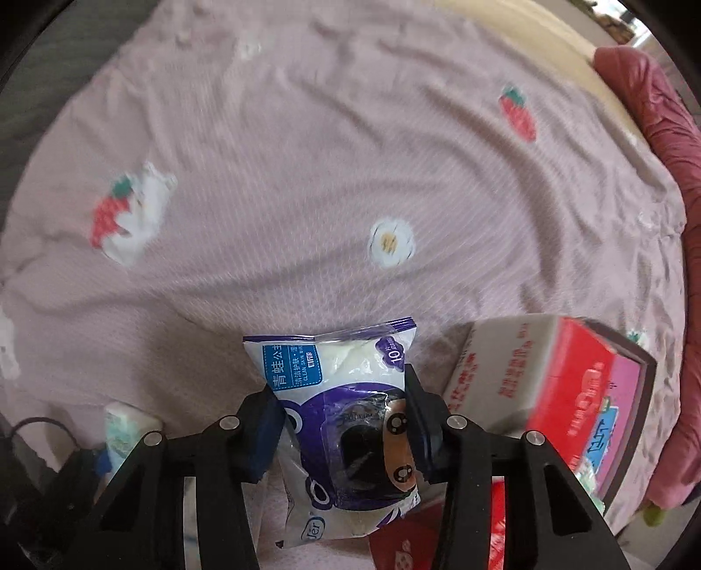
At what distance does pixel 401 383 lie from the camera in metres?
0.103

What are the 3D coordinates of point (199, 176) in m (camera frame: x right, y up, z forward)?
(-0.138, 0.116, 0.208)

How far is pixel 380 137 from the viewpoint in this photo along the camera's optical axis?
0.221 metres

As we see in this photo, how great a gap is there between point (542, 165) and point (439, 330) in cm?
24.9

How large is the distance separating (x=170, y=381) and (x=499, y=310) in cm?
29.0

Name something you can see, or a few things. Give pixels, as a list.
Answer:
- green pack (127, 423)

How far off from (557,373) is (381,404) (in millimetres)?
117

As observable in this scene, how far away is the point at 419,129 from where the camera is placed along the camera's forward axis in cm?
22.4

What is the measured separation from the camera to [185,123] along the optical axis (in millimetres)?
211

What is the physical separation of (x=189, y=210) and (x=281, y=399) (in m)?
0.197

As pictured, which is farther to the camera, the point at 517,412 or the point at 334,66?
the point at 334,66

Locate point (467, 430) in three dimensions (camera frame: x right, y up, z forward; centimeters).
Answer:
(3.8, -4.1, 7.2)

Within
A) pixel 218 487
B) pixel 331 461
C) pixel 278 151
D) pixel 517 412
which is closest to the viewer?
pixel 218 487

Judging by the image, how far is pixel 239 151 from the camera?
215mm

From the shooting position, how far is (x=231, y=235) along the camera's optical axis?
201 millimetres

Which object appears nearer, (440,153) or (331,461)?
(331,461)

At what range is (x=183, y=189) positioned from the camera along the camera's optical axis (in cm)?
20.4

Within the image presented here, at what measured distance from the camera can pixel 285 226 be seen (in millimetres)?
205
